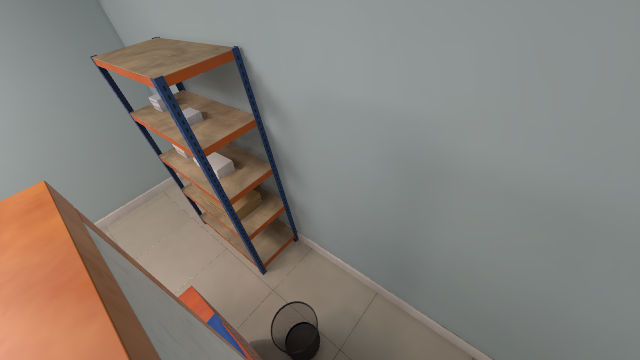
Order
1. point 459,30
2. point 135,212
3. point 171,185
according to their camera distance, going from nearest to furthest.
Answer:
point 459,30, point 135,212, point 171,185

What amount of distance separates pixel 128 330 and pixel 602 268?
1.07m

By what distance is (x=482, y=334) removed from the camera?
126.7 cm

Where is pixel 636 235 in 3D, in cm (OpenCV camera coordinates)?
(75.8, 13.3, 61.7)

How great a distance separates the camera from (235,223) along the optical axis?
5.091 feet

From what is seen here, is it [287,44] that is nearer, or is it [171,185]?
[287,44]

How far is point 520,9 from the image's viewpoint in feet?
1.71

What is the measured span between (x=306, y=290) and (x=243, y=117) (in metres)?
1.25

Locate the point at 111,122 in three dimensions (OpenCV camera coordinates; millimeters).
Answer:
(-1887, -521, 2333)

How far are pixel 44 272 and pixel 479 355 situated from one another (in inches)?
71.16

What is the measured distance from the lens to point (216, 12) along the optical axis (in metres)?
1.15

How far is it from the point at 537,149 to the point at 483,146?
119 mm

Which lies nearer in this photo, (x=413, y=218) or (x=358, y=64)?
(x=358, y=64)

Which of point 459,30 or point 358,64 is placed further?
point 358,64

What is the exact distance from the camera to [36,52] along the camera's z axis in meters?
1.86

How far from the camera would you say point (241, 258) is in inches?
82.75

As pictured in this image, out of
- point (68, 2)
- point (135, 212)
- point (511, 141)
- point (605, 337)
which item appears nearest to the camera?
point (511, 141)

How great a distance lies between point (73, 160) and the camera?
222.6 centimetres

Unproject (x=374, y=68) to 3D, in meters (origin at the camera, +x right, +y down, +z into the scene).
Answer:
(0.171, -0.350, 0.809)

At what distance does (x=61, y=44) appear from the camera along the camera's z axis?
6.351 ft

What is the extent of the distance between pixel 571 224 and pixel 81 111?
3123mm

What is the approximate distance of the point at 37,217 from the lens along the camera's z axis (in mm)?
221

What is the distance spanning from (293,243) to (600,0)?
202.0cm
